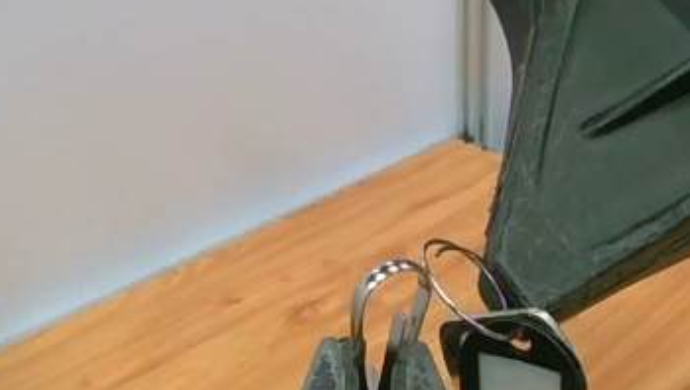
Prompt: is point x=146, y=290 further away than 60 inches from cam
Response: No.

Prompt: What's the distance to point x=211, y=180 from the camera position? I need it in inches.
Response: 34.0

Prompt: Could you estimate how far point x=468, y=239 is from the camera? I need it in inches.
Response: 33.0

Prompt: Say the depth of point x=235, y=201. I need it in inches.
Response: 35.1

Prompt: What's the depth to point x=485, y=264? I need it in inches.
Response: 5.4

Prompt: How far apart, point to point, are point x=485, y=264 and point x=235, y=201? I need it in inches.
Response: 30.2

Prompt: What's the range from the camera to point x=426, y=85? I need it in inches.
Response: 40.8

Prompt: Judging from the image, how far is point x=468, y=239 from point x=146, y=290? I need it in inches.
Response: 12.3

